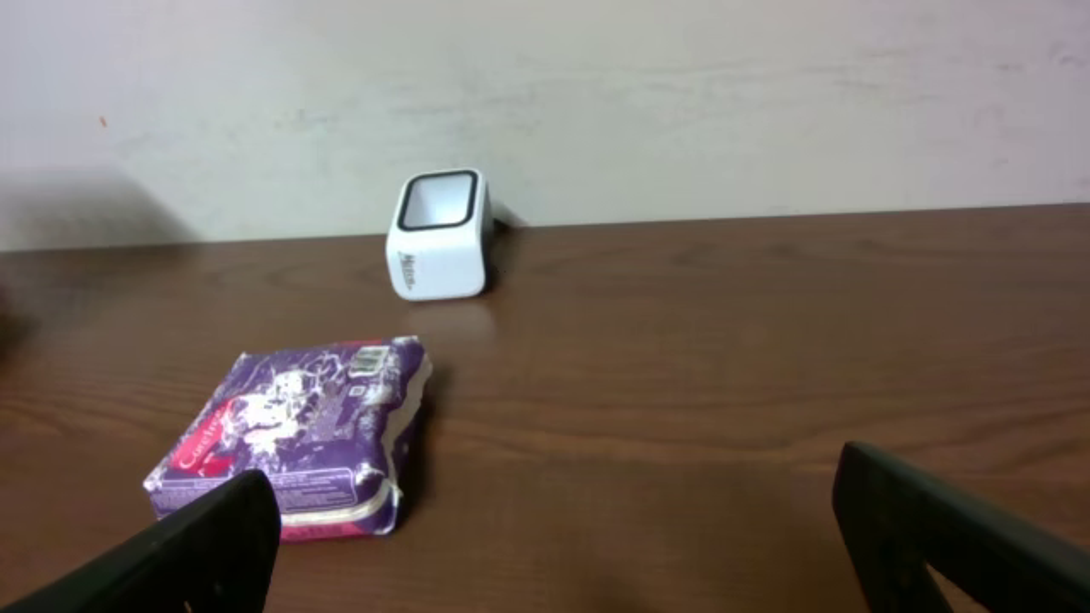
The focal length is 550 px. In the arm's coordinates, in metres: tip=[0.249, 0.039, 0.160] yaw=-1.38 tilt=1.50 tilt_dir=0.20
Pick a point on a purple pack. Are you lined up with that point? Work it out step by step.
Purple pack: pixel (309, 416)
Where the gripper would land if lowered straight down: below the image
Offset right in the image ≈ -0.140 m
Offset up in the image ≈ 0.167 m
Image right, in the arm's axes = (cos(yaw), sin(yaw)) = (cos(-1.38), sin(-1.38)) = (0.190, -0.982)
Image up, in the arm's axes = (-sin(yaw), cos(yaw)) = (0.982, 0.190)
Move = offset right · image right + offset up · image up = -0.140 · (0.190, -0.982) + 0.167 · (0.982, 0.190) = (0.137, 0.169) m
Goal = tip + move = (0.249, 0.039) + (0.137, 0.169) = (0.386, 0.208) m
Length of the move = √(0.137² + 0.169²) = 0.218 m
Lined up (within 0.02 m)? 0.218 ≥ 0.02, so no
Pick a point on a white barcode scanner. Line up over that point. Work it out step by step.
White barcode scanner: pixel (440, 229)
Where the gripper would land if lowered straight down: below the image
Offset right in the image ≈ -0.104 m
Offset up in the image ≈ 0.399 m
Image right, in the arm's axes = (cos(yaw), sin(yaw)) = (cos(-1.38), sin(-1.38)) = (0.190, -0.982)
Image up, in the arm's axes = (-sin(yaw), cos(yaw)) = (0.982, 0.190)
Move = offset right · image right + offset up · image up = -0.104 · (0.190, -0.982) + 0.399 · (0.982, 0.190) = (0.372, 0.178) m
Goal = tip + move = (0.249, 0.039) + (0.372, 0.178) = (0.621, 0.217) m
Length of the move = √(0.372² + 0.178²) = 0.412 m
Already lined up (within 0.02 m)? 0.412 ≥ 0.02, so no
